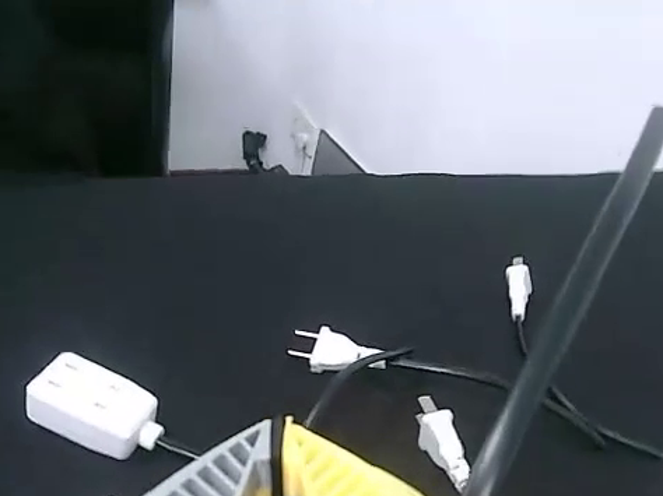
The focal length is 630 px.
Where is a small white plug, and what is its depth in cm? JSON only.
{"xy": [438, 438], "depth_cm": 29.6}
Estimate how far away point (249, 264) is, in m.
0.405
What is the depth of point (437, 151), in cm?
114.8
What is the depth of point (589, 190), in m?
0.580
